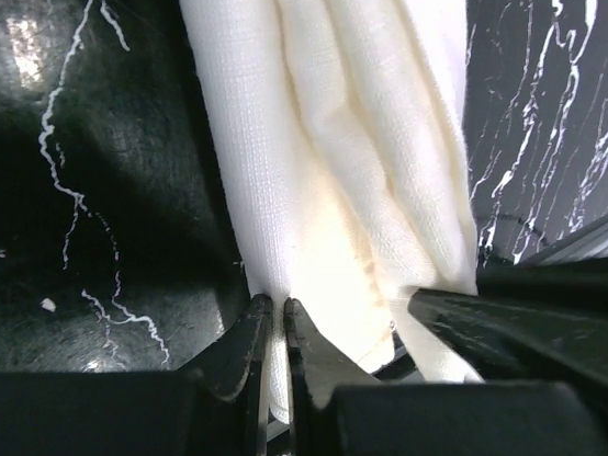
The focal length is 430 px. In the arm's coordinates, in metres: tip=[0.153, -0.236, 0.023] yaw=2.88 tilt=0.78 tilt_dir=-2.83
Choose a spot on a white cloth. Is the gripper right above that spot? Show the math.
White cloth: pixel (334, 83)
Going straight down, the gripper lands at: (280, 308)
Error right in the image ≈ 0.018 m
Error up in the image ≈ 0.073 m
Image right, in the arm's axes = (cos(yaw), sin(yaw)) = (cos(2.88), sin(2.88)) = (-0.966, 0.259)
Image up, in the arm's axes = (-sin(yaw), cos(yaw)) = (-0.259, -0.966)
Move = error right × image right + error up × image up = 0.018 × (-0.966, 0.259) + 0.073 × (-0.259, -0.966) = (-0.036, -0.066) m
New position = tip + move = (0.153, -0.236) + (-0.036, -0.066) = (0.117, -0.302) m
Distance to move = √((-0.036)² + (-0.066)²) = 0.075 m
Lined up (within 0.02 m)? 0.075 ≥ 0.02, so no
